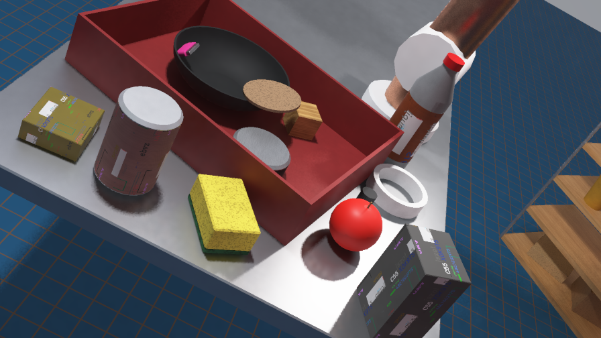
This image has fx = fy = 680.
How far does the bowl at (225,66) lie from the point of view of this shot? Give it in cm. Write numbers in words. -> One hundred nine centimetres.
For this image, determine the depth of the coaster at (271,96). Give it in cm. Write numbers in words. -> Ninety-eight centimetres.
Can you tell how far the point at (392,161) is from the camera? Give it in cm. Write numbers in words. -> One hundred ten centimetres.
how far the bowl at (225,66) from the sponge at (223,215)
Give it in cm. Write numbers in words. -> Thirty-eight centimetres.
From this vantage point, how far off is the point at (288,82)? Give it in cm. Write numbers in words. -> One hundred five centimetres.
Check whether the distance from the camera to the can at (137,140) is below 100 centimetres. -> Yes.
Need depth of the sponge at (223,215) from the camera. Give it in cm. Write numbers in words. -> Seventy-eight centimetres.
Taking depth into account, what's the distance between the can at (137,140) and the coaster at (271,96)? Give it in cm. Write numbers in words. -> Twenty-eight centimetres.
